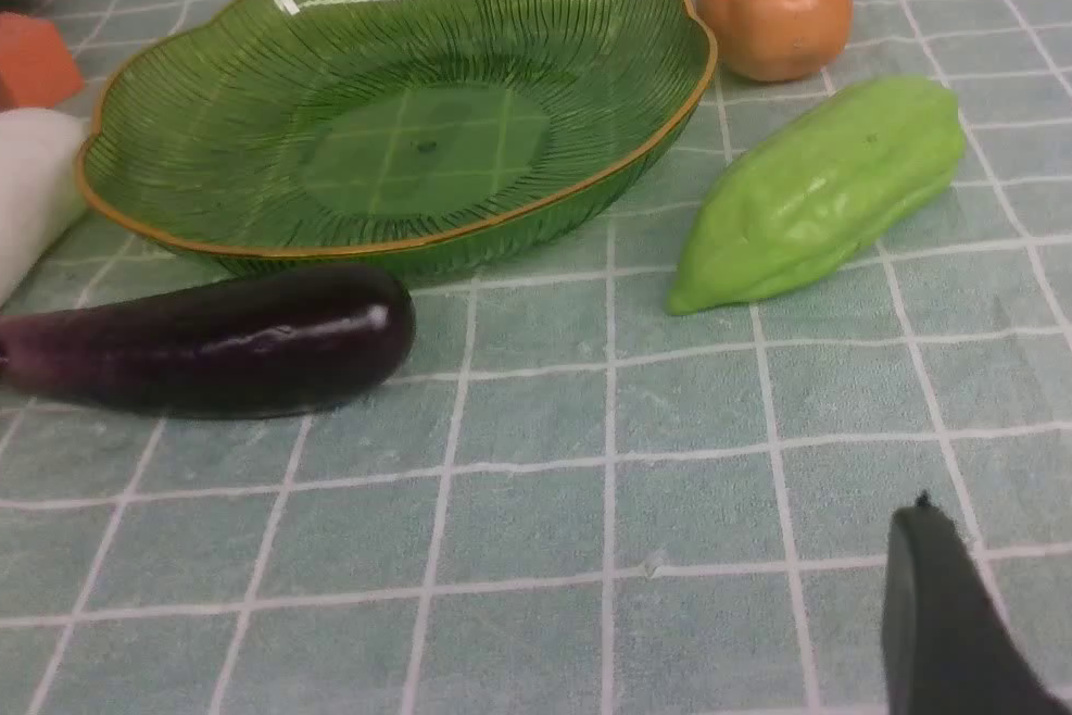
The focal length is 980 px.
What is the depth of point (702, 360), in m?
0.31
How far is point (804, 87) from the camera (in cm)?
43.3
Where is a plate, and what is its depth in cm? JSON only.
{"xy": [400, 63], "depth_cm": 47.4}
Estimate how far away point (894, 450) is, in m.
0.28
